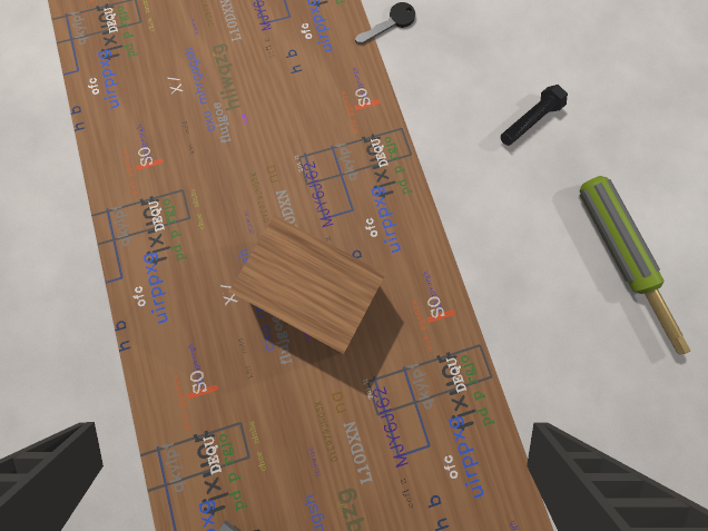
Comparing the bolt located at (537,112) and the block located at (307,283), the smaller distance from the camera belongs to the block.
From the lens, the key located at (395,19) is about 29.6 centimeters away.
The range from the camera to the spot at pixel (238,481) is 23.9 centimeters.
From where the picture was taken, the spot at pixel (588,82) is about 29.3 centimeters away.
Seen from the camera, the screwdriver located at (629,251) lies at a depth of 25.3 centimeters.
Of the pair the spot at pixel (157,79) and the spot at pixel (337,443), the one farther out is the spot at pixel (157,79).
